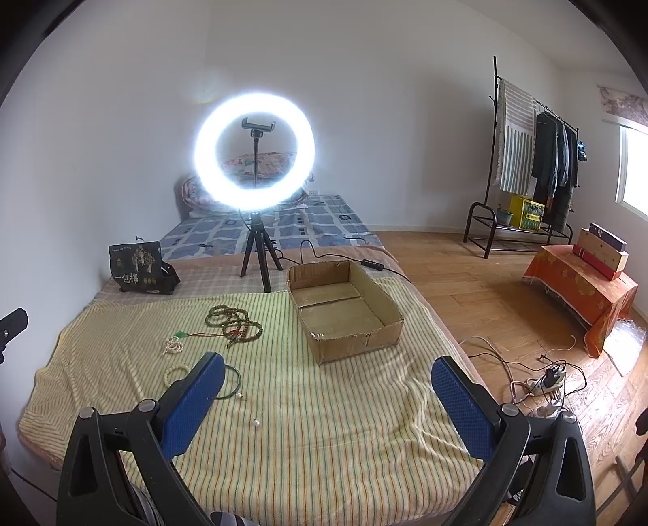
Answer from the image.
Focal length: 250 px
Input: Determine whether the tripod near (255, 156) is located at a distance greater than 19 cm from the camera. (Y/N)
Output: Y
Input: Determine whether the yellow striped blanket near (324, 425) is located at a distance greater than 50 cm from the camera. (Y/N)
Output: N
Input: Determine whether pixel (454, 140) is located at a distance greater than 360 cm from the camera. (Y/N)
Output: N
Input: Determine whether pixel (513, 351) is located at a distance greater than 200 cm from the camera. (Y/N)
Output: N
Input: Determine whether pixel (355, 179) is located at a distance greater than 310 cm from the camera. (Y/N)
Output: N
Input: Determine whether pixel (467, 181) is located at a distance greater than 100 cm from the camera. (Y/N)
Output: Y
